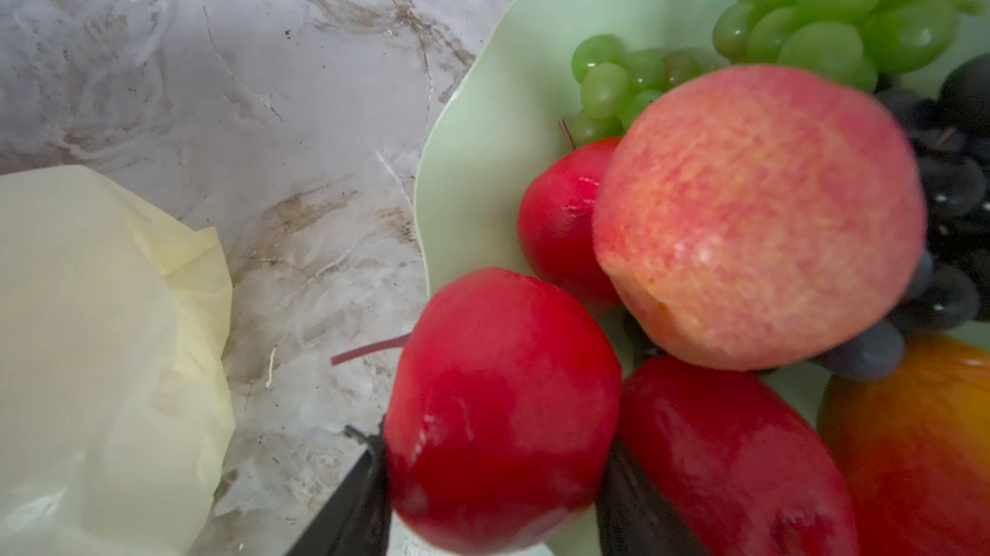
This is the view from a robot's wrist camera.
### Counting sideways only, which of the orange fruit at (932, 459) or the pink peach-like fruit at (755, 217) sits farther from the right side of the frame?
the pink peach-like fruit

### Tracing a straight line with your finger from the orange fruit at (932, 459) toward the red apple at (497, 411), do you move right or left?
left

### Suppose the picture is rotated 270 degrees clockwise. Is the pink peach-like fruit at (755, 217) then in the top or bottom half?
top

